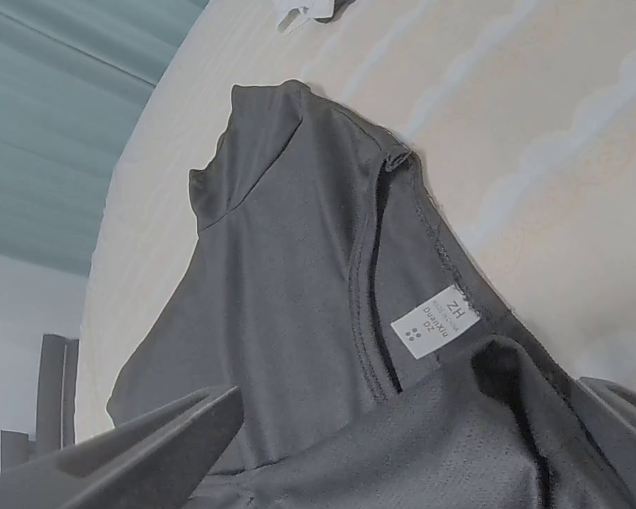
The photo places the spot at 521,306 at a depth of 12.2 centimetres.
In this image, the depth of the spot at 314,336 is roughly 20.7 centimetres.
Of the spot at 423,351 and the spot at 275,133, the one farther from the camera is the spot at 275,133.
Going straight from the spot at 389,383 to the spot at 314,336 covers 6.0 centimetres.
The estimated depth of the spot at 555,353 from the camera is 10.8 centimetres.
Of the spot at 145,100 and the spot at 389,383, the lower depth value goes to the spot at 389,383.
The estimated distance from the spot at 521,306 to the spot at 145,100 is 190.4 centimetres.
